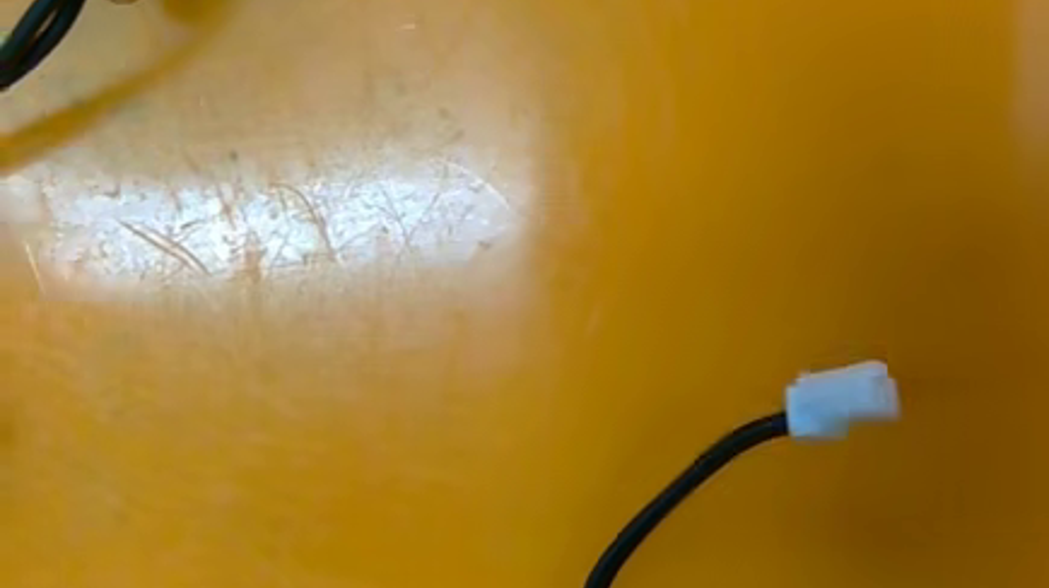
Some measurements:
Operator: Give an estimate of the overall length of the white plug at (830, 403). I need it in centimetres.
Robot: 1.2
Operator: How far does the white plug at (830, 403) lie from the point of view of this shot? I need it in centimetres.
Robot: 9.8
